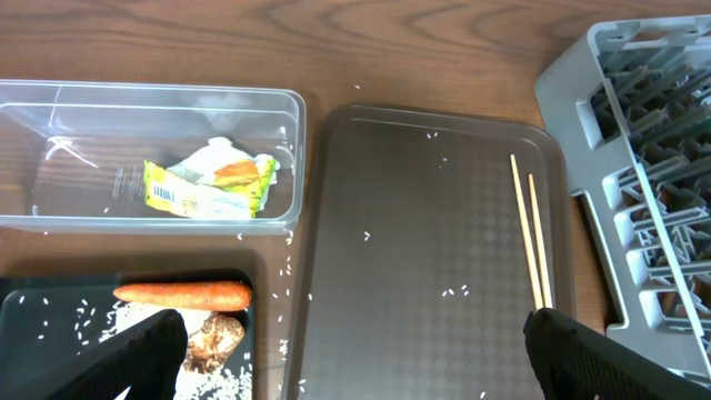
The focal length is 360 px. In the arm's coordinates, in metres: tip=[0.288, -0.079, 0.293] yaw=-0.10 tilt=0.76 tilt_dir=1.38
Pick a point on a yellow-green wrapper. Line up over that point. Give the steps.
Yellow-green wrapper: at (209, 191)
Where the gripper would land: (331, 315)
Gap right in the image ~ -0.125 m
Gap up in the image ~ 0.115 m
Image right, in the arm's axes = (cos(yaw), sin(yaw)) = (cos(-0.10), sin(-0.10)) = (0.995, -0.100)
Image up, in the arm's axes = (-sin(yaw), cos(yaw)) = (0.100, 0.995)
Move = gap right * image right + gap up * image up = -0.125 * (0.995, -0.100) + 0.115 * (0.100, 0.995) = (-0.113, 0.127) m
New position = tip + move = (0.288, -0.079) + (-0.113, 0.127) = (0.175, 0.048) m
Distance to move = sqrt((-0.113)**2 + 0.127**2) = 0.170 m
Lined up already (within 0.02 m)? 0.170 >= 0.02, so no
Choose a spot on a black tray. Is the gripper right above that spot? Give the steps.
Black tray: at (44, 306)
Where the gripper would land: (331, 315)
Gap right in the image ~ -0.289 m
Gap up in the image ~ 0.005 m
Image right, in the arm's axes = (cos(yaw), sin(yaw)) = (cos(-0.10), sin(-0.10)) = (0.995, -0.100)
Image up, in the arm's axes = (-sin(yaw), cos(yaw)) = (0.100, 0.995)
Move = gap right * image right + gap up * image up = -0.289 * (0.995, -0.100) + 0.005 * (0.100, 0.995) = (-0.287, 0.034) m
New position = tip + move = (0.288, -0.079) + (-0.287, 0.034) = (0.001, -0.045) m
Distance to move = sqrt((-0.287)**2 + 0.034**2) = 0.289 m
Lined up (within 0.02 m)? 0.289 >= 0.02, so no
